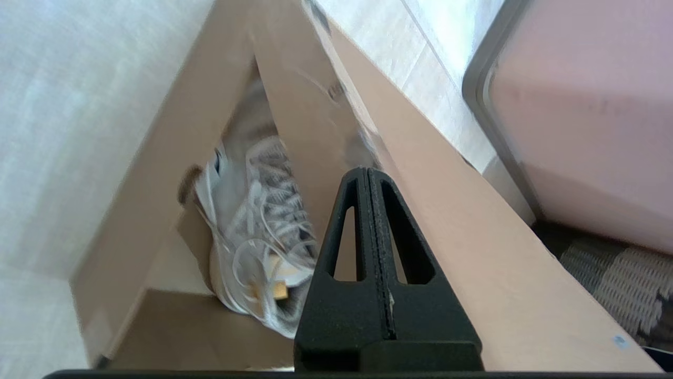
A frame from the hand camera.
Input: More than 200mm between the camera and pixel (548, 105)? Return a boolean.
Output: True
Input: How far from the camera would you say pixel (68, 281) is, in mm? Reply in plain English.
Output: Pixel (68, 281) lies at roughly 297mm from the camera.
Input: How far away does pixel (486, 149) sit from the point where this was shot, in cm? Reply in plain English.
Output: The z-distance from the camera to pixel (486, 149) is 70.2cm.
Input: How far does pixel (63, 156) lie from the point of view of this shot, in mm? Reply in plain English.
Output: Pixel (63, 156) lies at roughly 259mm from the camera.
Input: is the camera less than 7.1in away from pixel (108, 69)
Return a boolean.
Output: False
